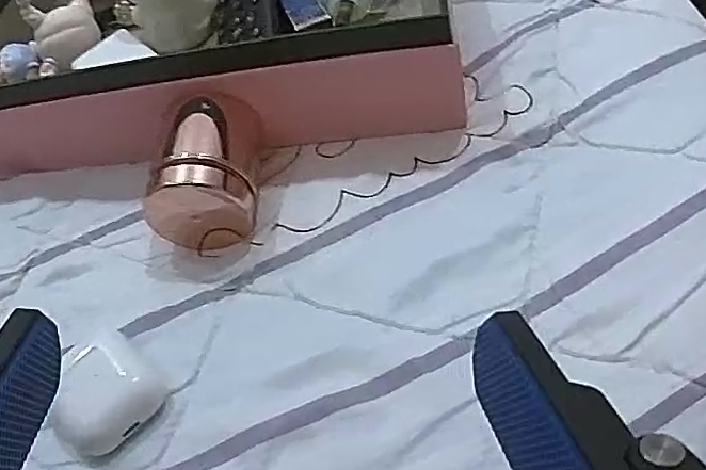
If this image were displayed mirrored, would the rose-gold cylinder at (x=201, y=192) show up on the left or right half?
right
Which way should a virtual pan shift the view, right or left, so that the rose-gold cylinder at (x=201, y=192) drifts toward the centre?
left
